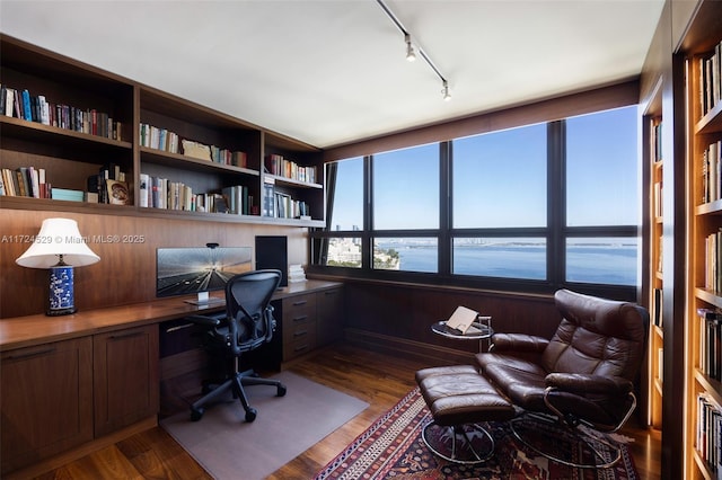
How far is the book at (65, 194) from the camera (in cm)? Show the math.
Edges: (50, 193), (84, 196)
Actual span ≈ 23.5 cm
Span in the image = sqrt((84 - 50)^2 + (196 - 193)^2) = 34 px
Focal length ≈ 310 px
Depth = focal length * actual span / span in the image = 310 * 23.5 / 34 = 214.3 cm
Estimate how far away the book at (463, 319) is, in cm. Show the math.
Edges: (469, 308), (454, 329)
Actual span ≈ 22.2 cm
Span in the image = sqrt((469 - 454)^2 + (329 - 308)^2) = 26 px
Depth = focal length * actual span / span in the image = 310 * 22.2 / 26 = 264.7 cm
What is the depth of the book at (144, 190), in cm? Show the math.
Edges: (145, 174), (144, 207)
Actual span ≈ 27.0 cm
Span in the image = sqrt((145 - 144)^2 + (207 - 174)^2) = 33 px
Depth = focal length * actual span / span in the image = 310 * 27.0 / 33 = 253.6 cm
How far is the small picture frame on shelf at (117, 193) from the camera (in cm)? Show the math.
Edges: (117, 180), (118, 205)
Actual span ≈ 19.0 cm
Span in the image = sqrt((118 - 117)^2 + (205 - 180)^2) = 25 px
Depth = focal length * actual span / span in the image = 310 * 19.0 / 25 = 235.6 cm
